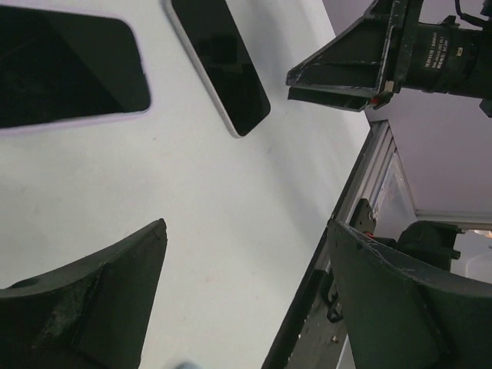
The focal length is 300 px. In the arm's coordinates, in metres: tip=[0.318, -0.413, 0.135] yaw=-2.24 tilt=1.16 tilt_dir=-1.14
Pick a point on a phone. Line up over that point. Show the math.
Phone: at (205, 27)
Spot straight below the gripper: (132, 218)
Offset right in the picture ≈ 0.061 m
Offset up in the picture ≈ 0.179 m
Picture right, in the arm's axes = (cos(yaw), sin(yaw)) = (cos(-2.24), sin(-2.24)) = (-0.620, -0.784)
Picture up, in the arm's axes = (-sin(yaw), cos(yaw)) = (0.784, -0.620)
Move = offset right * picture right + offset up * picture up = 0.061 * (-0.620, -0.784) + 0.179 * (0.784, -0.620) = (0.103, -0.159) m
New position = tip + move = (0.318, -0.413) + (0.103, -0.159) = (0.421, -0.572) m
Length of the move = sqrt(0.103^2 + (-0.159)^2) = 0.189 m
Lined up already (within 0.02 m)? 0.189 >= 0.02, so no
